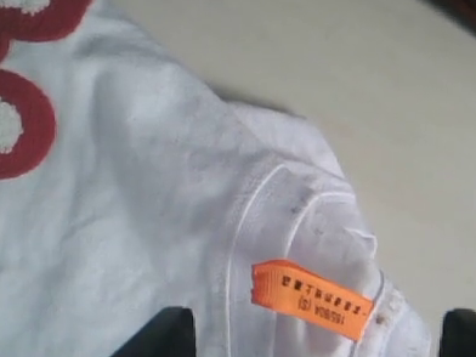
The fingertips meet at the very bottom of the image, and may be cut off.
Question: how far is the orange tag off the gripper centerline, left or right?
Answer: 1.1 cm to the left.

Question: Is the white T-shirt near x=165, y=190 within a radius of 20 cm around the gripper fingertips?
a) Yes
b) No
Answer: a)

Question: how far is the orange tag in front of gripper along the direction its pointing
a) 11.2 cm
b) 7.9 cm
Answer: b)

